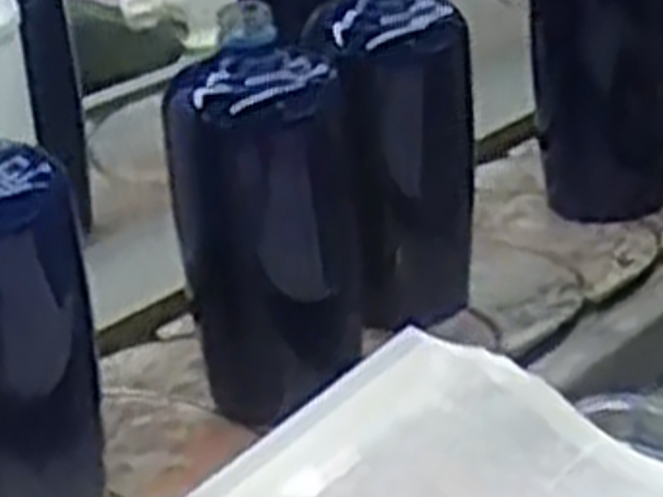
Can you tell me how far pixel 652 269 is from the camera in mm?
846

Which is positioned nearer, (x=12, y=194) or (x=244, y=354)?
(x=12, y=194)

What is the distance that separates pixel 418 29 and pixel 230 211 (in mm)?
145

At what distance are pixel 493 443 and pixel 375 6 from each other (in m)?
0.235

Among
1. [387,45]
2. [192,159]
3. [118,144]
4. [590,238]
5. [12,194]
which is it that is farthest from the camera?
[118,144]

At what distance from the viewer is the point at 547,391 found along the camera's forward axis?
70.3 cm

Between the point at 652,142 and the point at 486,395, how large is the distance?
31.5cm

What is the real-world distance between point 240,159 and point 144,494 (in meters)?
0.155

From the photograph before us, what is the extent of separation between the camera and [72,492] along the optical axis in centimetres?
66.9

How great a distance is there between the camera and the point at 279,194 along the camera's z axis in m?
0.710

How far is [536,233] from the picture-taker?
3.012 feet

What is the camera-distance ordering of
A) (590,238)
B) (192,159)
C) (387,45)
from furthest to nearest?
1. (590,238)
2. (387,45)
3. (192,159)

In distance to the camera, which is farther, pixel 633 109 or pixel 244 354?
pixel 633 109

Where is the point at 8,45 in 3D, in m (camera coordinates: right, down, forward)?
(-0.146, -0.092, 0.713)

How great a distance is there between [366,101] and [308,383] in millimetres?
149

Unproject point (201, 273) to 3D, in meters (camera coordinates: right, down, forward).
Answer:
(-0.060, 0.012, 0.734)

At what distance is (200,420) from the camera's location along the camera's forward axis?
74.3cm

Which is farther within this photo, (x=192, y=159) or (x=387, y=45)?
(x=387, y=45)

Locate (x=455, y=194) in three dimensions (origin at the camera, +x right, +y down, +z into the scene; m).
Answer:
(0.066, -0.029, 0.819)

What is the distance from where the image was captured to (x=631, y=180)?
94.6cm

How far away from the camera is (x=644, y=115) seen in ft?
3.071

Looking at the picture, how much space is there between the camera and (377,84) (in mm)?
786

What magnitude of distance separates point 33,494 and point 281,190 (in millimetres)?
171
